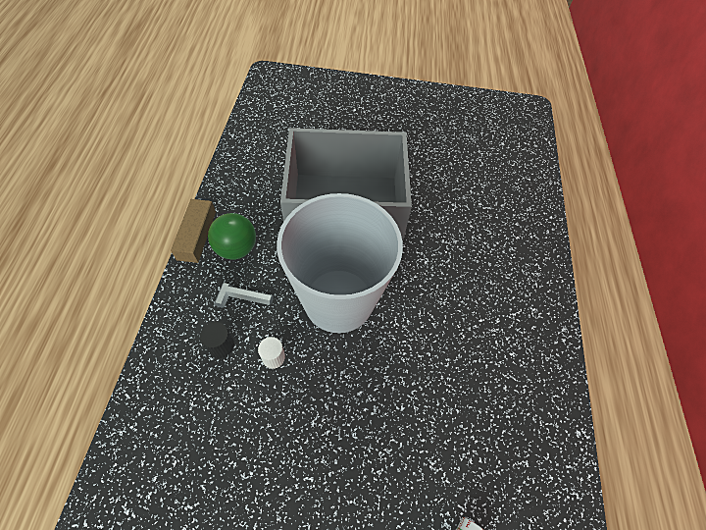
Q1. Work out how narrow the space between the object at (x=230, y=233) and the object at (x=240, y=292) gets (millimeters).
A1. 21 millimeters

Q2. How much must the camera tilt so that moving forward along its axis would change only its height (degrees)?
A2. 30 deg

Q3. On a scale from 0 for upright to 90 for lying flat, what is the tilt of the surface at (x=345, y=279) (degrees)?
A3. 90 deg

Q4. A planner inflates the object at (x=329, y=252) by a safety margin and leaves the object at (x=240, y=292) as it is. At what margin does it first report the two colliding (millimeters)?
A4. 25 millimeters

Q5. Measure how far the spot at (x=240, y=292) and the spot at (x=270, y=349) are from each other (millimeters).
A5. 63 millimeters

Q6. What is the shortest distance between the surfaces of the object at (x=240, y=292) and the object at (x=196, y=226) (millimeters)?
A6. 34 millimeters

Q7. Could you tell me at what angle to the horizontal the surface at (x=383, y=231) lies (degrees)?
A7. 82 deg

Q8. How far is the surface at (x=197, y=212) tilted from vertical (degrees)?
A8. 90 deg

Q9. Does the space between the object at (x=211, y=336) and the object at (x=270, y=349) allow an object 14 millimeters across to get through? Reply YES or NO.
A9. YES

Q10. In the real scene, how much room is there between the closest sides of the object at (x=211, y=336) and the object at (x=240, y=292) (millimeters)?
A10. 22 millimeters

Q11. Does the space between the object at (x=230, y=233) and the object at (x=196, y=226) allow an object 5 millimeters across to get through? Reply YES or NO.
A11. YES

